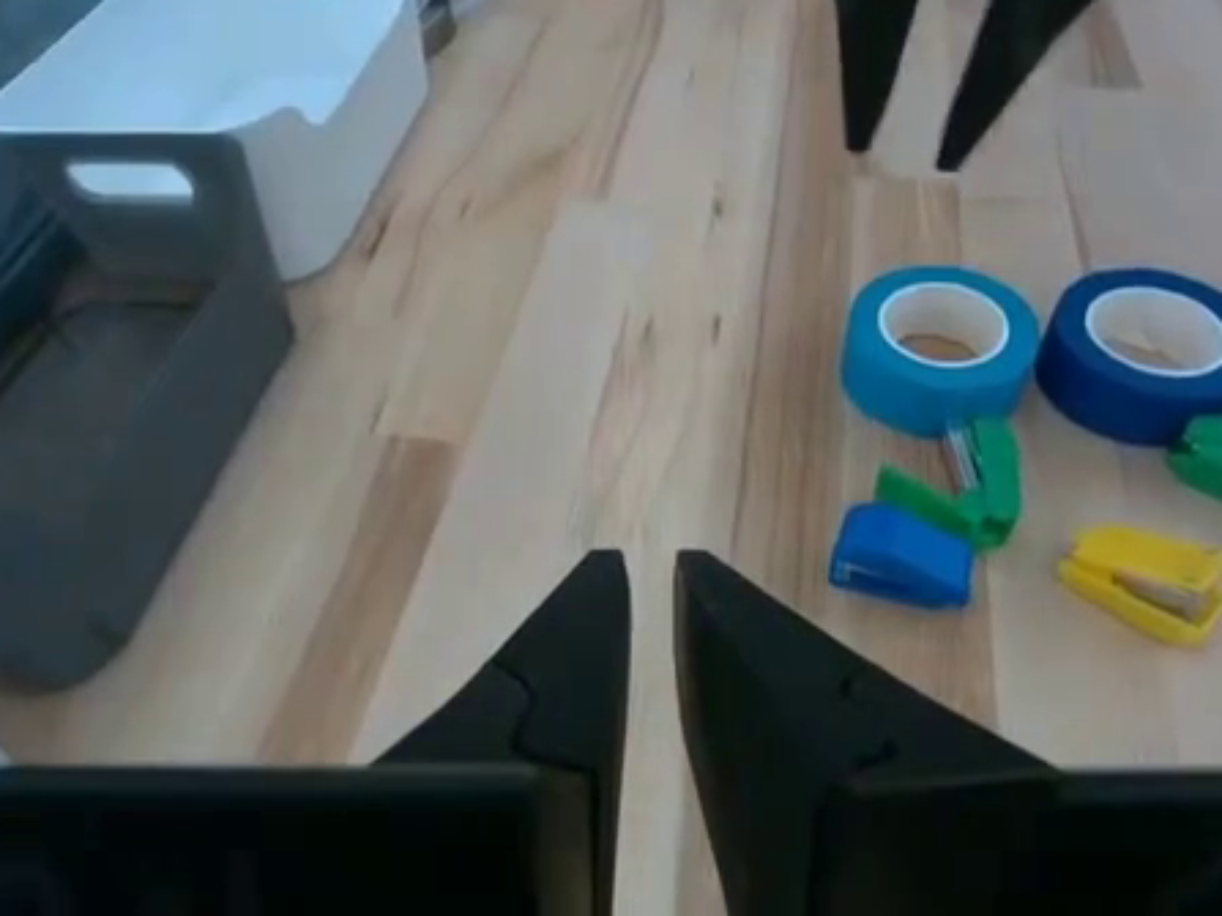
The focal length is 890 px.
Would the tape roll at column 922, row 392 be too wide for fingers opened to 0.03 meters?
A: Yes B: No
A
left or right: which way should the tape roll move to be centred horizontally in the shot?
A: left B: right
A
